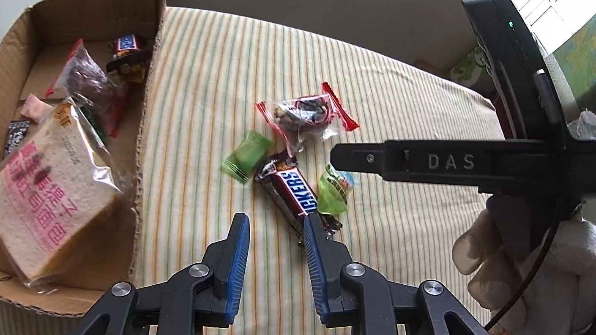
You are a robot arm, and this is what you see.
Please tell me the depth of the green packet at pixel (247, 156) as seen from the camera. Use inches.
8.1 in from the camera.
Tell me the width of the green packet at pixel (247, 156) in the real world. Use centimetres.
Probably around 2.2 cm.
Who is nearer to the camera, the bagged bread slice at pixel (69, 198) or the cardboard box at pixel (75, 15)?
That's the bagged bread slice.
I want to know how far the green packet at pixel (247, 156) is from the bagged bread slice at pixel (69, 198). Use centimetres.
13.6 cm or so.
